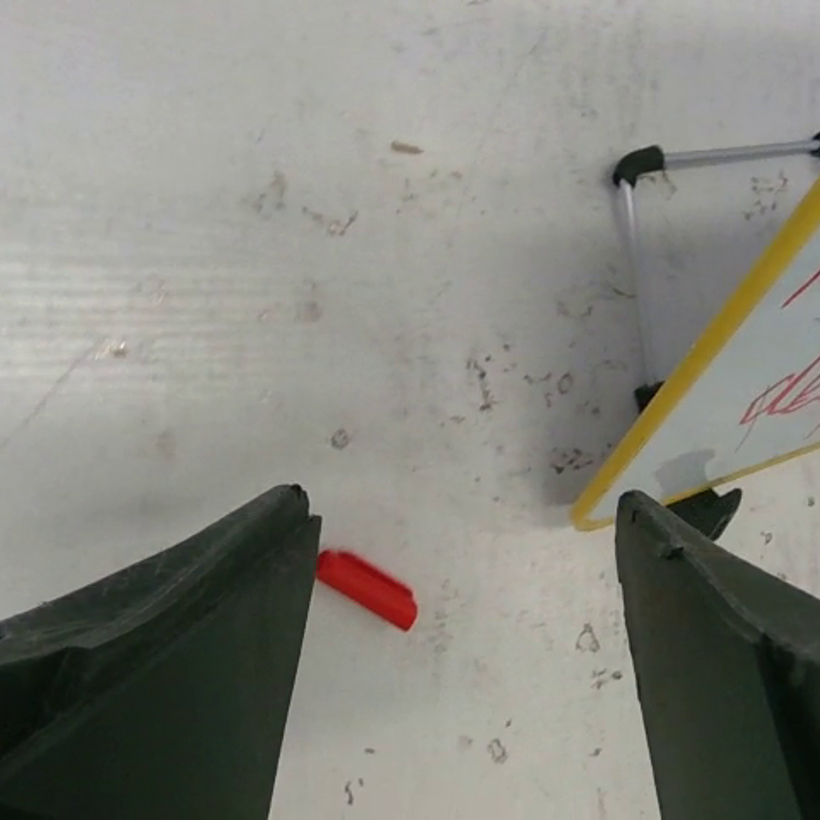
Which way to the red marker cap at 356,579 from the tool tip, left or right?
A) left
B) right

A)

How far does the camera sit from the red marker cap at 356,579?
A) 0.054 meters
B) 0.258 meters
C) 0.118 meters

B)

